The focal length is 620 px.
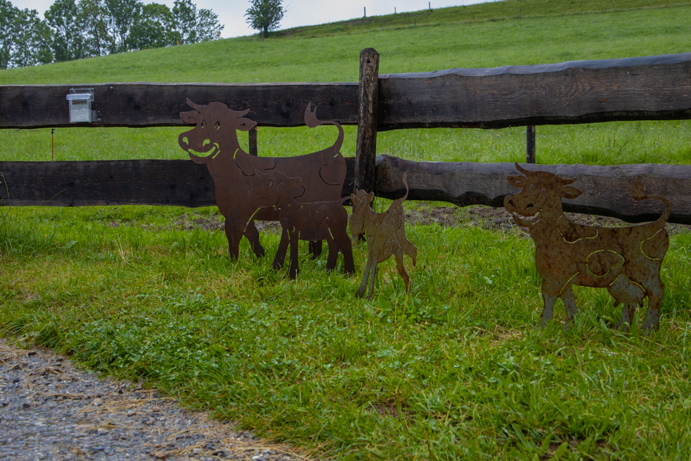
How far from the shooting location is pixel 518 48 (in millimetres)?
28569

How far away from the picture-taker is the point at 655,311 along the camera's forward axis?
358 cm

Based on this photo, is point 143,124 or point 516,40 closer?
point 143,124

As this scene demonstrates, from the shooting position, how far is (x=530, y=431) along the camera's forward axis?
2646mm

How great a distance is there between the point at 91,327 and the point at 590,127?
13451mm

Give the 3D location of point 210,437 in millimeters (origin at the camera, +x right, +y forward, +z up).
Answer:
(-601, 2743, -916)

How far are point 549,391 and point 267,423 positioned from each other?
1293 mm

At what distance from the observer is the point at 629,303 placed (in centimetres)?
362

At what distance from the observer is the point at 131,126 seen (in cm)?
579

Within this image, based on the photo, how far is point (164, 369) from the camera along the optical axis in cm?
333

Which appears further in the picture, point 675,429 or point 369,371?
point 369,371

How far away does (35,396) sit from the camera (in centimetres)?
315

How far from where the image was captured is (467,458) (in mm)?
2459

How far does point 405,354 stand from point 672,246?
3.42 metres

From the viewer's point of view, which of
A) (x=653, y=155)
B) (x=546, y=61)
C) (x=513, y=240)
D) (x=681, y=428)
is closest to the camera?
(x=681, y=428)

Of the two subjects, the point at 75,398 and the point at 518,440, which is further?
the point at 75,398

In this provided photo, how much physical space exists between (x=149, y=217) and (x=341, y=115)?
11.0ft

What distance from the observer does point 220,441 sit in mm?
2711

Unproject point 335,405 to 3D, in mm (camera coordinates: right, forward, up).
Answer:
(-50, 2858, -800)

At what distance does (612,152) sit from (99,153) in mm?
10043

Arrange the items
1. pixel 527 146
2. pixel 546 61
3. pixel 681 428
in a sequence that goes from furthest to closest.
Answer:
pixel 546 61 > pixel 527 146 > pixel 681 428

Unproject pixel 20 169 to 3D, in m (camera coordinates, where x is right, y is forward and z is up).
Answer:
(-3.23, 5.90, 0.60)

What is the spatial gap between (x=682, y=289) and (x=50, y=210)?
24.8ft
